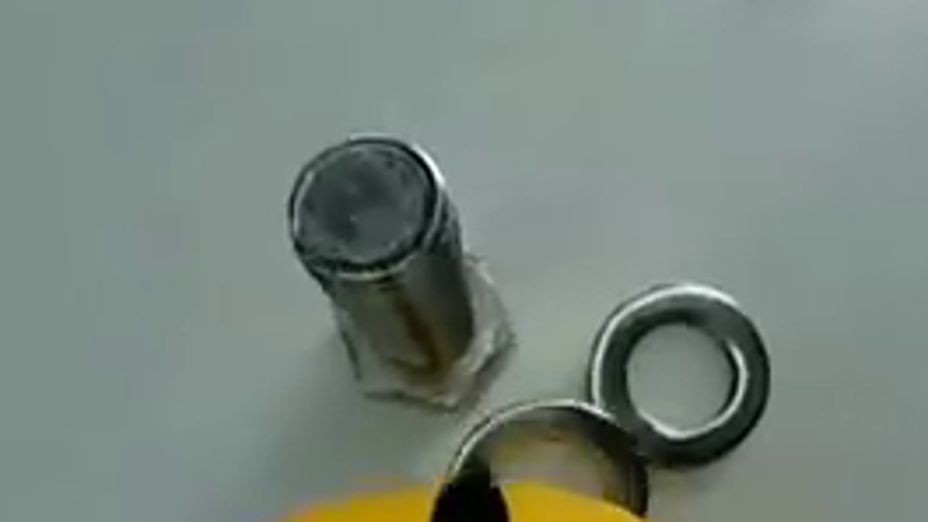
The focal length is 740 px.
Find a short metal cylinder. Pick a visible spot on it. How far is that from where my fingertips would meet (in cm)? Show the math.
Where the fingertips would meet: at (442, 448), depth ≈ 12.4 cm
Short metal cylinder: at (372, 208), depth ≈ 8.4 cm
Forward = object depth − fingertip depth = 8.4 − 12.4 = -4.0 cm
Right of the fingertips ≈ -0.7 cm
Down from the fingertips ≈ -4.5 cm
Straight-line distance = √(forward² + right² + down²) = √((-4.0)² + (-0.7)² + (-4.5)²) = 6.1 cm
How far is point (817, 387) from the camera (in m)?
0.133
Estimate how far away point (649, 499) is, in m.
0.128
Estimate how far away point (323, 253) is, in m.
0.083
